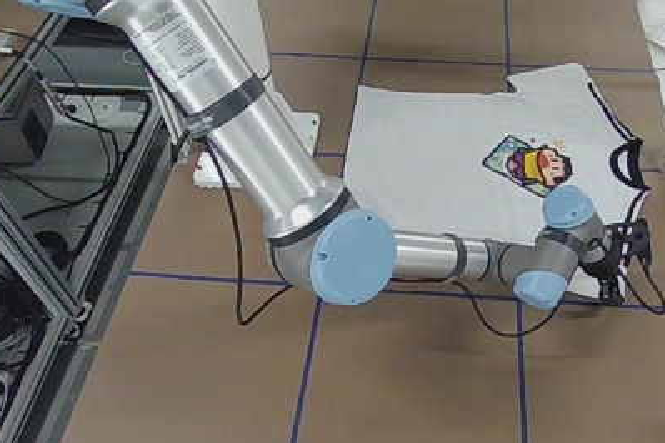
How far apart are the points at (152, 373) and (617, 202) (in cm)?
104.1
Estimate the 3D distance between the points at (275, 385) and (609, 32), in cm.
141.8
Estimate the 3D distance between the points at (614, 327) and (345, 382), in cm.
53.1
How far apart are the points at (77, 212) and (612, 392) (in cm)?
212.0
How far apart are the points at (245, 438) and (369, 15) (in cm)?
135.4
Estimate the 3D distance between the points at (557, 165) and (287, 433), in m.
0.885
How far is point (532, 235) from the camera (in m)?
1.325
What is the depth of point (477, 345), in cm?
117.8
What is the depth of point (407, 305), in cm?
122.6
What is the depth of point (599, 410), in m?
1.097
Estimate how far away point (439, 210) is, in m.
1.377
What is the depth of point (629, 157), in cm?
148.3
